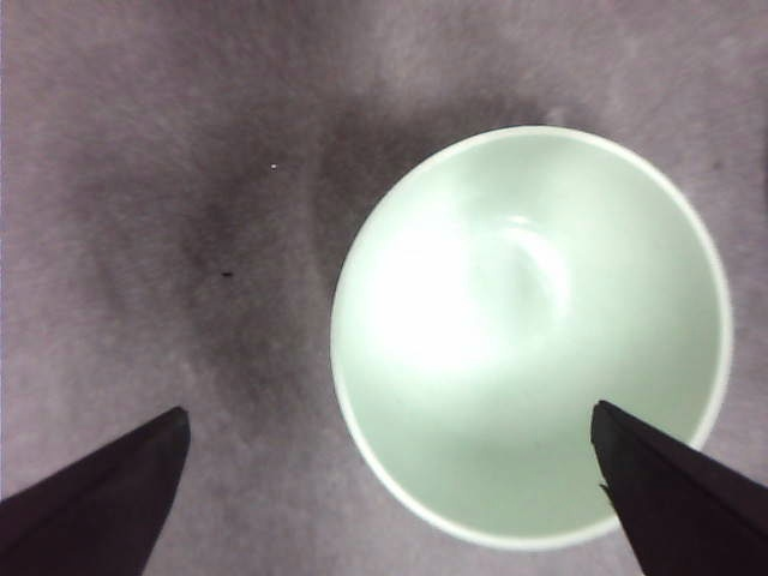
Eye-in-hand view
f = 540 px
Prompt: Where does the green bowl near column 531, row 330 sit laterally compared with the fingertips?
Response: 58 millimeters right

Prompt: How far in front of the end effector tip, along its axis, is the green bowl?
Response: 108 millimeters

